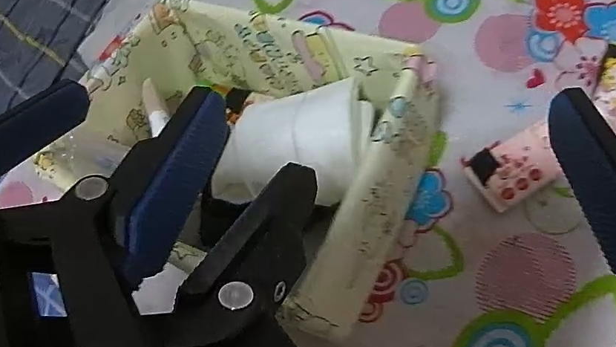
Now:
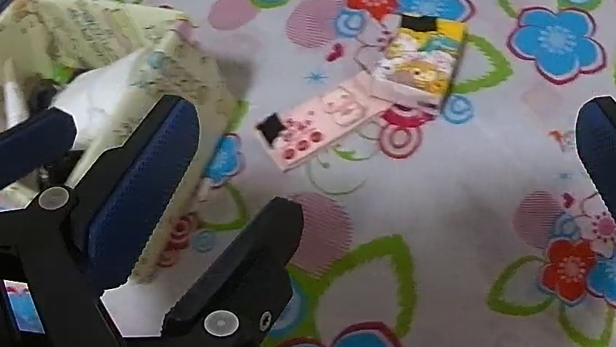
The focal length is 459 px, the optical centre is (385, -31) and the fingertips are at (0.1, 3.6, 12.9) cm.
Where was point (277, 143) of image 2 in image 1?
[492, 181]
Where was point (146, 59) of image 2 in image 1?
[386, 107]
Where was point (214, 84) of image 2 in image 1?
[430, 121]
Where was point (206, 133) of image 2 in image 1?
[414, 171]
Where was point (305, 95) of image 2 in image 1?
[513, 127]
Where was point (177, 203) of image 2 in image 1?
[380, 250]
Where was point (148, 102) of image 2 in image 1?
[391, 159]
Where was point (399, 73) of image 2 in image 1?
out of view
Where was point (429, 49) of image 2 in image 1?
out of view
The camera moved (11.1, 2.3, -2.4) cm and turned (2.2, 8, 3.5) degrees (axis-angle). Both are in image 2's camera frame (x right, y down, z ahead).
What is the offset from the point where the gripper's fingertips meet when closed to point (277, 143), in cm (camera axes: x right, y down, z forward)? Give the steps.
In image 1: (492, 181)
Lens distortion: too large to triangulate
Estimated depth ≈ 28.5 cm
Right of the camera ≈ -7.2 cm
Down from the camera ≈ 11.6 cm
Offset = (right, down, depth) − fingertips = (-7.2, 11.6, 28.5) − (0.1, 3.6, 12.9) = (-7.3, 8.0, 15.6) cm
Between the fingers? no
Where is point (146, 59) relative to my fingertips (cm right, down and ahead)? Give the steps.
In image 1: (386, 107)
Lens distortion: too large to triangulate
Estimated depth ≈ 23.0 cm
Right of the camera ≈ -13.5 cm
Down from the camera ≈ 5.1 cm
Offset = (right, down, depth) − fingertips = (-13.5, 5.1, 23.0) − (0.1, 3.6, 12.9) = (-13.6, 1.5, 10.1) cm
Between the fingers? no
